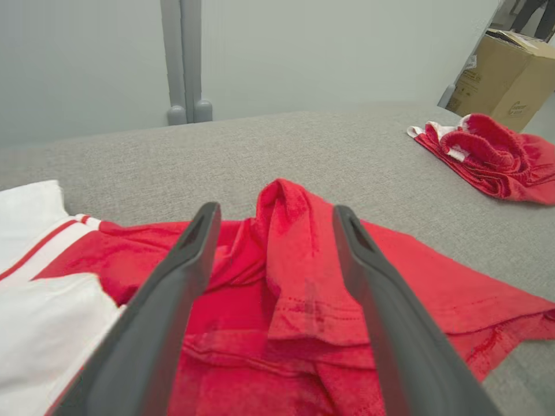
(1) Need depth of the cardboard box from the camera. Reply in plain English. If it isn't there, say 'absent'.
Solution: Close to 807mm.
(2) Locate any garment with one point. If it isn't there, say 'absent'.
Solution: (291, 230)
(3) Does the camera see pixel (263, 167) from a shorter distance than pixel (167, 49)? Yes or no?
Solution: yes
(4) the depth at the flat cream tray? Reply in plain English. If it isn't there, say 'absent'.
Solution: absent
